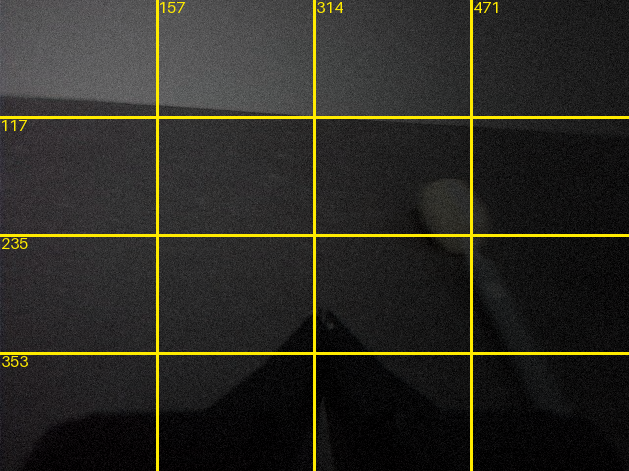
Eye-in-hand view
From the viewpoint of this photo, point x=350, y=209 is 484 millimetres away.
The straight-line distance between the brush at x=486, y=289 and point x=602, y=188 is 408 millimetres.
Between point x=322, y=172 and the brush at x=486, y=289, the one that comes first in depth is the brush at x=486, y=289.
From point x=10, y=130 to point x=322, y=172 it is 382 millimetres.
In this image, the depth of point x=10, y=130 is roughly 543 millimetres.
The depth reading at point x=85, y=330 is 288 millimetres.
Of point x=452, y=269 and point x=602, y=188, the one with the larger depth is point x=602, y=188.
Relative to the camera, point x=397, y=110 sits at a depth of 785 millimetres.
